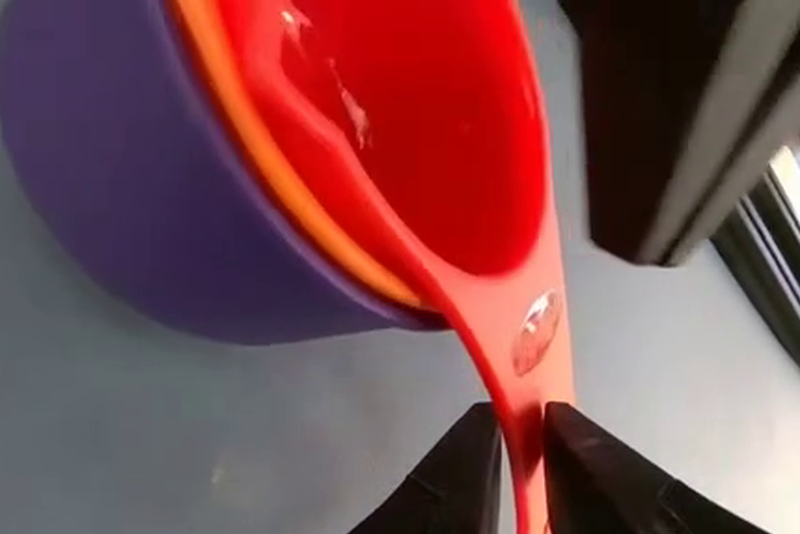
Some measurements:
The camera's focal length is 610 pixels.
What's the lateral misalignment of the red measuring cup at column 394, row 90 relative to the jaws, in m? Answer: 0.025 m left.
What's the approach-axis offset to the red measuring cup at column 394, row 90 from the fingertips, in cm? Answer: 2.8 cm.
